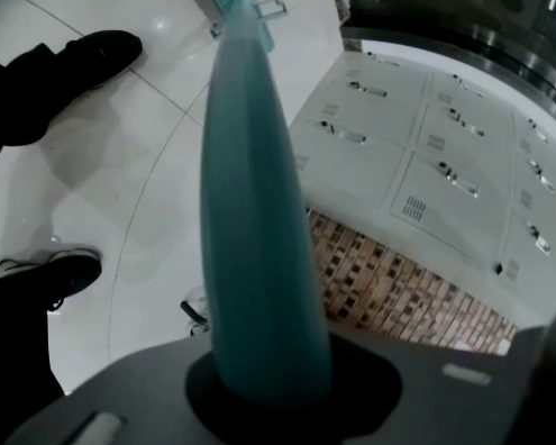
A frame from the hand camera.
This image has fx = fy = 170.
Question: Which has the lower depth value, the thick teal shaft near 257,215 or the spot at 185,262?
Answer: the thick teal shaft near 257,215

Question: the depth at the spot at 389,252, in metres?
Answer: 0.703 m

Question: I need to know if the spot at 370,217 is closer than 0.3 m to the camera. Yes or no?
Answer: no

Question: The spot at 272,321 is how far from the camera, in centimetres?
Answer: 5.7 cm

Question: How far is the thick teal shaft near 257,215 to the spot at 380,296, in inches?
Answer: 33.4 in

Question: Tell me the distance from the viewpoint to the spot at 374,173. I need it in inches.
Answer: 18.1 in

